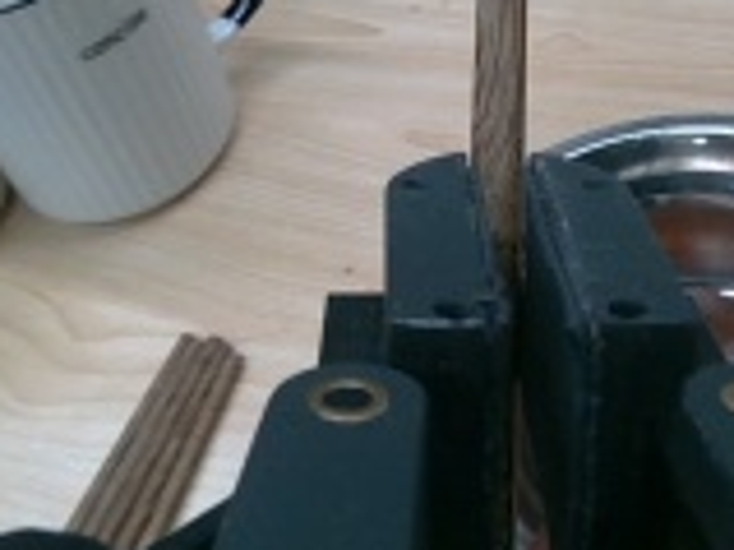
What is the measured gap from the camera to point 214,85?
1.135ft

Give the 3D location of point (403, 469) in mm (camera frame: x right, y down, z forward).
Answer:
(2, 12, 64)

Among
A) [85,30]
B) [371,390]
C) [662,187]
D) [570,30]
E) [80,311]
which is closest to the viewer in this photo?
[371,390]

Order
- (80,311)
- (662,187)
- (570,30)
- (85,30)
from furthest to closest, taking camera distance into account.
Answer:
(570,30) → (80,311) → (85,30) → (662,187)

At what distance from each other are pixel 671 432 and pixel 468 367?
0.015m

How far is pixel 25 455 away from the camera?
302mm

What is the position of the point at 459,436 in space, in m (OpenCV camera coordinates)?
(0.007, 0.012, 0.078)

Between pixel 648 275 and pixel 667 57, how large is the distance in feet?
0.939

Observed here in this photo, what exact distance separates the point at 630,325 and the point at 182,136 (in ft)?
0.917

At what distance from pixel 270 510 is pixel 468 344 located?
0.85 inches

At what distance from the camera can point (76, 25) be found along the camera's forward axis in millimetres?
289

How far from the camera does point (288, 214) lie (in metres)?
0.338

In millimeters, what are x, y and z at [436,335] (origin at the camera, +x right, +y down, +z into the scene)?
(5, 4, 75)

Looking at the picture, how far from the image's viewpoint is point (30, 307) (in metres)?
0.339

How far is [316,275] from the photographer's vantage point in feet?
1.043

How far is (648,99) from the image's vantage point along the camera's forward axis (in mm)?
332

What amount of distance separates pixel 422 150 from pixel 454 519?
10.66 inches

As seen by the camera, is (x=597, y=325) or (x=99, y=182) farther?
(x=99, y=182)

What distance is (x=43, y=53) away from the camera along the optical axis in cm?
29.1

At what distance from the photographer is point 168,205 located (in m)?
0.354

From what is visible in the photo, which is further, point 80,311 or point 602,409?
point 80,311

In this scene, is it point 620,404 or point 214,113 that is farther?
point 214,113

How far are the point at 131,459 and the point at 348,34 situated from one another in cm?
18.8
